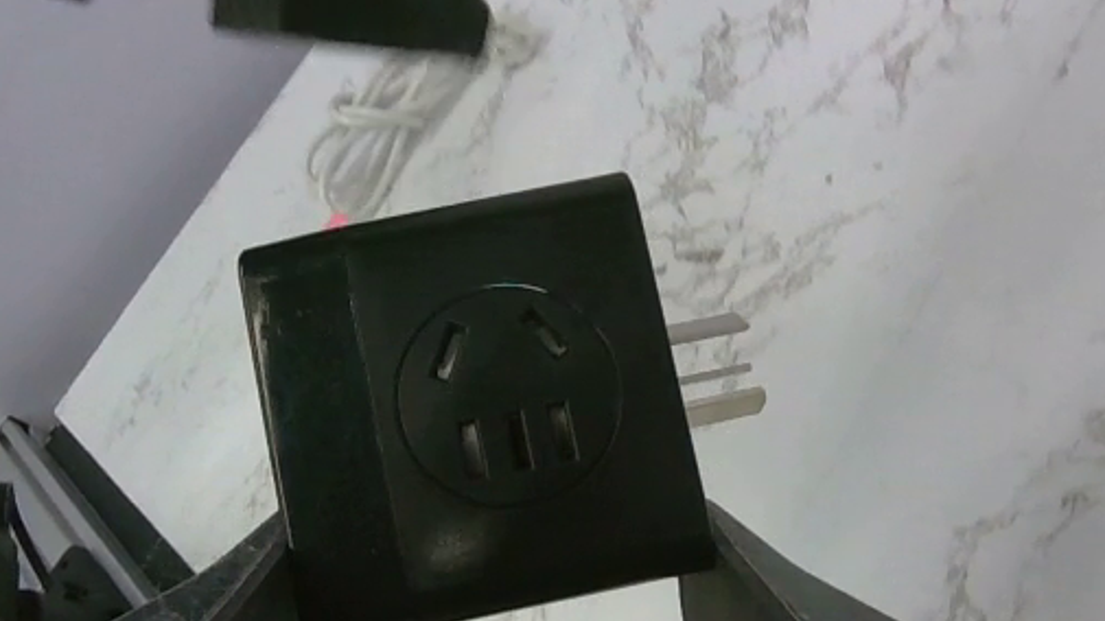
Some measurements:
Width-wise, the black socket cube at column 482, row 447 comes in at 58 mm.
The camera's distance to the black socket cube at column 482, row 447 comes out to 120 mm.
